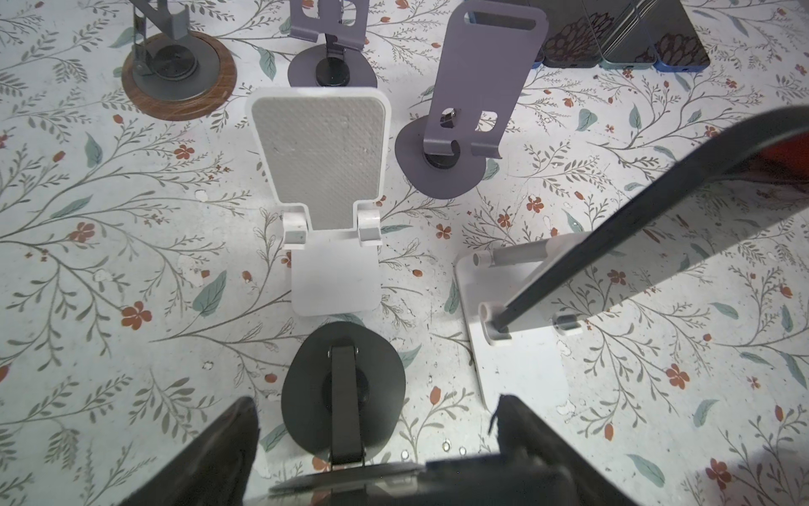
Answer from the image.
Is the straight-line separation between the phone located at (656, 210) and the gripper's fingertips more than 0.04 m?
yes
Find the empty white stand located at (319, 161) in the image. Is the phone located at (656, 210) to the right or left of it?
right
i need to know: does the empty white stand located at (319, 161) go farther from the camera or closer to the camera when it's moved to the phone located at (656, 210)?
closer
Should the gripper move down or up in the image if it needs to back off from the empty white stand located at (319, 161)?
down
